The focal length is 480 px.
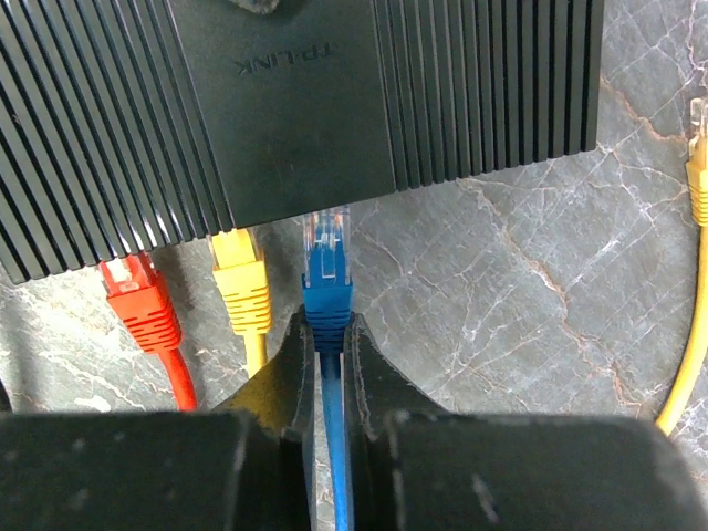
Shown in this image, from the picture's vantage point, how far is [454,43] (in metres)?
0.101

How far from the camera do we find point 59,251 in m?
0.107

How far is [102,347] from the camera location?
0.142 m

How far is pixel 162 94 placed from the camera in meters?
0.096

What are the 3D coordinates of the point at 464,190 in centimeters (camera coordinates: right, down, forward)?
(3.3, -2.2, 14.5)

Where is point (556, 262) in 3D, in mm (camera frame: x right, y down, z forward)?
(68, -1, 163)

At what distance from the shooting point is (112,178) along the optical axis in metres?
0.102

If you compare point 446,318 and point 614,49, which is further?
point 446,318

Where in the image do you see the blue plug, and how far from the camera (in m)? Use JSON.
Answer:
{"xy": [326, 260], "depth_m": 0.123}

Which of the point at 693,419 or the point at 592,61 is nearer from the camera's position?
the point at 592,61

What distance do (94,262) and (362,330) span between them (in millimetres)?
67

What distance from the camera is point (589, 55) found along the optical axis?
0.358 ft

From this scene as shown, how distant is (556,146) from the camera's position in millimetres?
116

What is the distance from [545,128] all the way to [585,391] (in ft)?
0.405

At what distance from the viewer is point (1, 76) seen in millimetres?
87

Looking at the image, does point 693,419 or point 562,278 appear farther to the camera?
point 693,419

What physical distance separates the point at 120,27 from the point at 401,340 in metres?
0.119

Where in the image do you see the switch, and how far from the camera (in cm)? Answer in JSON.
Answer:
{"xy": [280, 111], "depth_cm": 10.0}

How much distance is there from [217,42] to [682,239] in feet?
0.542
